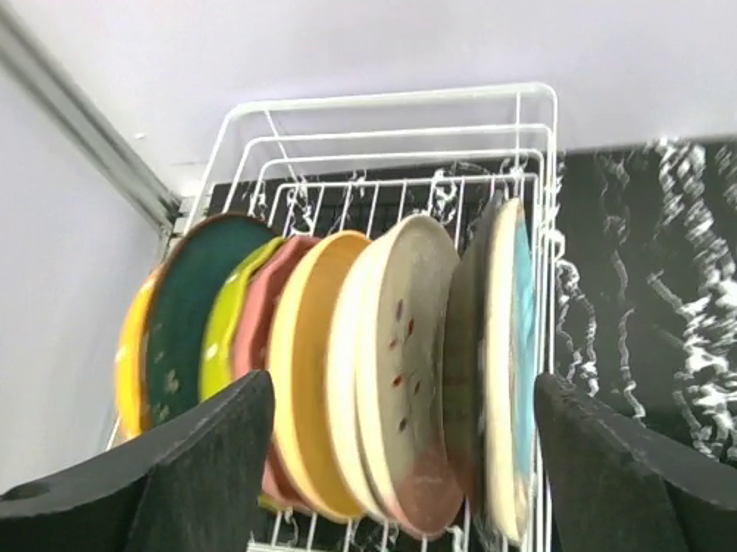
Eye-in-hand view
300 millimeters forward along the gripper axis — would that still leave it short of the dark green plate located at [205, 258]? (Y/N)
N
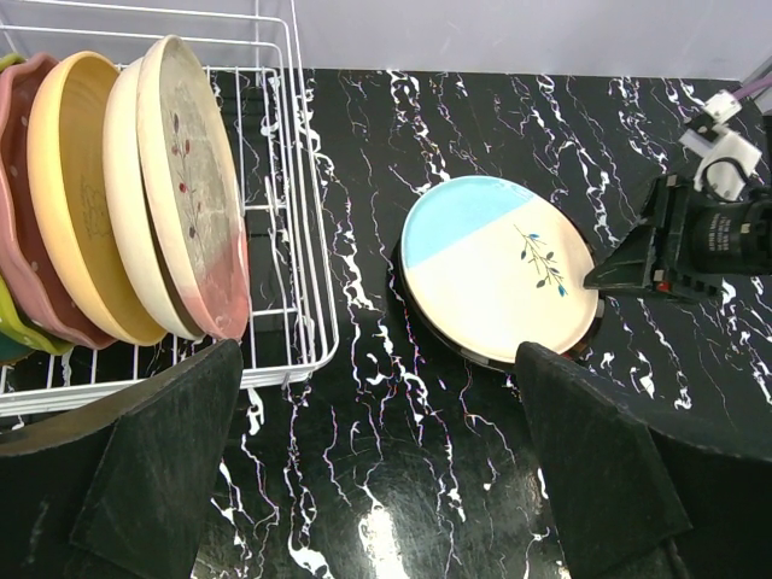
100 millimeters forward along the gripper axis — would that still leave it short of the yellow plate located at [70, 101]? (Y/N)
Y
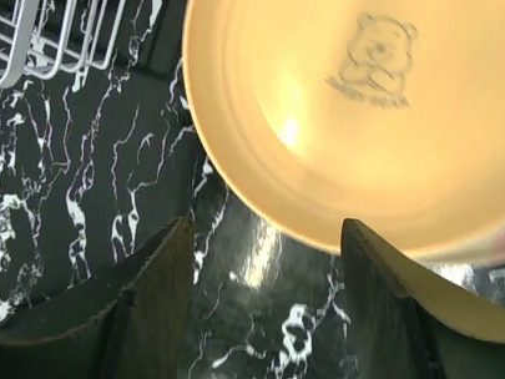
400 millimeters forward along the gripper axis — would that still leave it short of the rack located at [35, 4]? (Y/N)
N
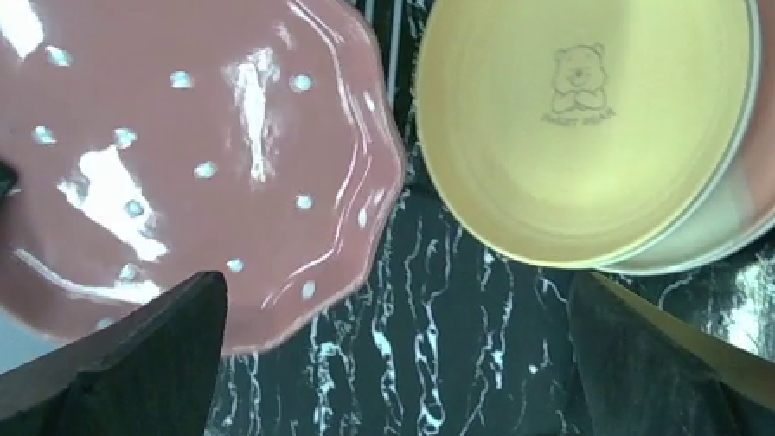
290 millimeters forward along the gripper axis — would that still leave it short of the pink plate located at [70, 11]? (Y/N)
N
